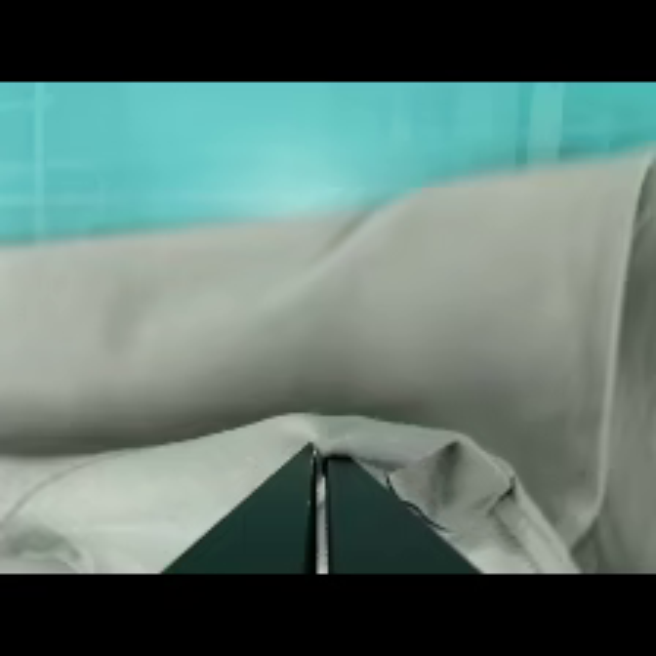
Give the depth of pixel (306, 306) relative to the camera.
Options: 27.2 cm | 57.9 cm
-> 27.2 cm
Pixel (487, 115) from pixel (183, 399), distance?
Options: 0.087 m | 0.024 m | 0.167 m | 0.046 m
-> 0.167 m
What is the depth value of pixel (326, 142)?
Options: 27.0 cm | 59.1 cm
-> 27.0 cm
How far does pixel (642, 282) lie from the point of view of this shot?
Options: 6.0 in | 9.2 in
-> 9.2 in
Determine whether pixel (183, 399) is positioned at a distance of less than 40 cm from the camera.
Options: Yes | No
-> Yes
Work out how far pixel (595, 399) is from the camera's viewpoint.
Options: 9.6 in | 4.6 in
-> 9.6 in
